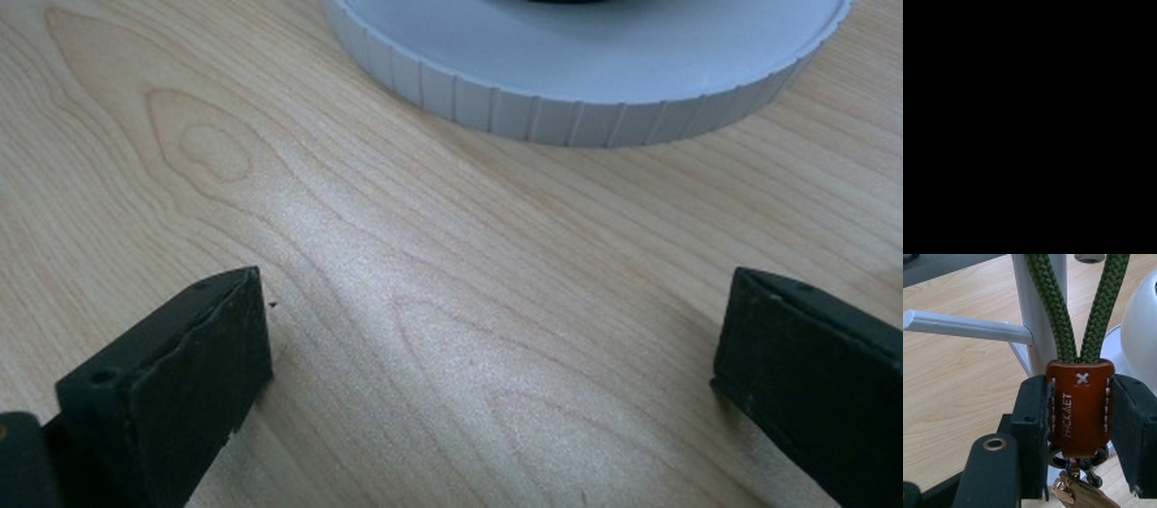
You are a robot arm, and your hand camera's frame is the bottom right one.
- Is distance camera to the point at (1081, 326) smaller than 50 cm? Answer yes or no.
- Yes.
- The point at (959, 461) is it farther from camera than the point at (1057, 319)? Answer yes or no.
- Yes.
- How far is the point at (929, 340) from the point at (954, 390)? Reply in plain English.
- The distance from the point at (929, 340) to the point at (954, 390) is 8.7 cm.
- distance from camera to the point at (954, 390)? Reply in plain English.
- The photo places the point at (954, 390) at a depth of 28.7 cm.
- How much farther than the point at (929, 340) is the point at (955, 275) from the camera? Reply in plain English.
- The extra depth of the point at (955, 275) over the point at (929, 340) is 9.3 cm.
